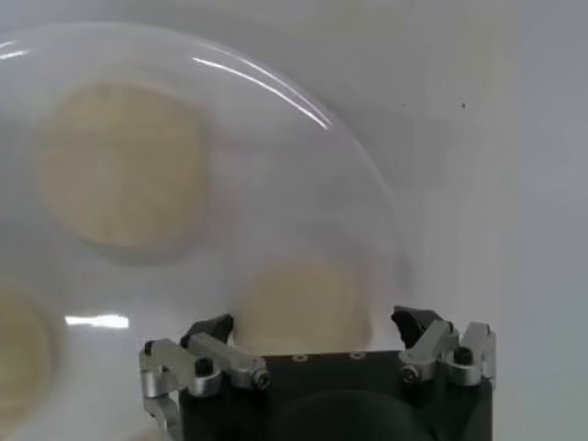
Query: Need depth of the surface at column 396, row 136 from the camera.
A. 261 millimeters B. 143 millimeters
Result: A.
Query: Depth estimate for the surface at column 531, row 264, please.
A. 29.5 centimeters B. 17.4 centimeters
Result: A.
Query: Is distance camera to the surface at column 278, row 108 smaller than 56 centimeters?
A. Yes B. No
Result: A.
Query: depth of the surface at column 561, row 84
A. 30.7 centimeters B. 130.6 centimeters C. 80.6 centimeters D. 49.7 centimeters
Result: A.
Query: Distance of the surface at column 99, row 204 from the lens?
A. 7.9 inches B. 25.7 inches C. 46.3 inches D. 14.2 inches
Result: A.
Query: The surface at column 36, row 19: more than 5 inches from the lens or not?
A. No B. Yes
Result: B.
